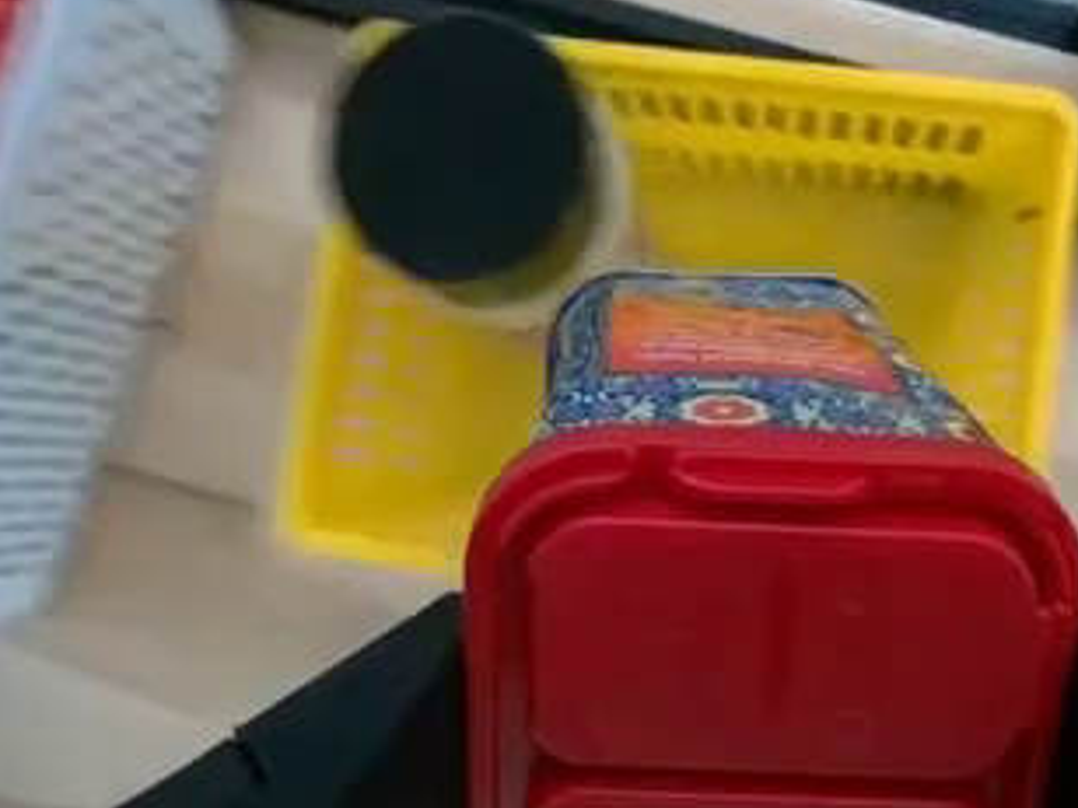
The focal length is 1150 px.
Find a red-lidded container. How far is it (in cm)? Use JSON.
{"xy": [775, 564], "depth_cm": 8.1}
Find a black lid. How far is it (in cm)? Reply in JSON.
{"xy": [463, 134], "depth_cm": 17.7}
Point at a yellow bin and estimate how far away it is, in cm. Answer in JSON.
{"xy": [883, 180], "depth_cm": 26.9}
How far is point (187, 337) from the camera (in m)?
0.302
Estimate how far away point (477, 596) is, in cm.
8.4
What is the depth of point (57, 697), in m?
0.302
